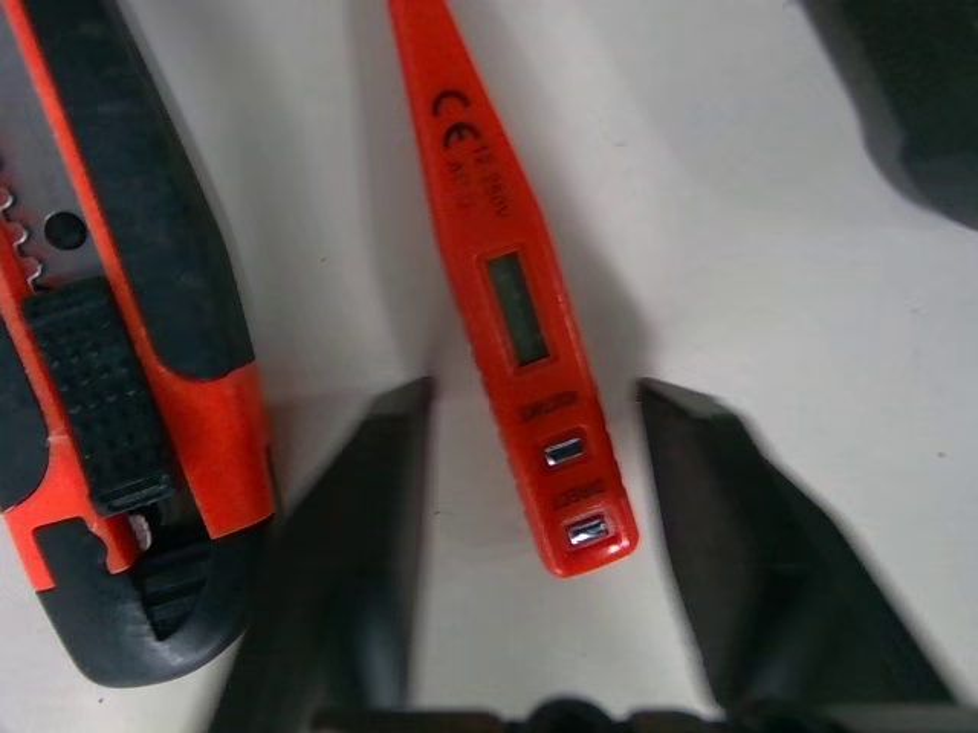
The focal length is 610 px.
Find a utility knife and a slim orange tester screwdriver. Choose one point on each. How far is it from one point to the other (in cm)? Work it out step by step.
Utility knife: at (129, 367), depth: about 8.3 cm
Slim orange tester screwdriver: at (514, 306), depth: about 9.3 cm
Gap in the image plane: about 5.4 cm
Depth gap = 9.3 - 8.3 = 1.0 cm
Total distance = sqrt(gap in the image plane^2 + depth gap^2) = sqrt(5.4^2 + 1.0^2) = 5.5 cm
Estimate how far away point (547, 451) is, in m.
0.096
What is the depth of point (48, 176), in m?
0.083
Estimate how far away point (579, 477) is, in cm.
9.6
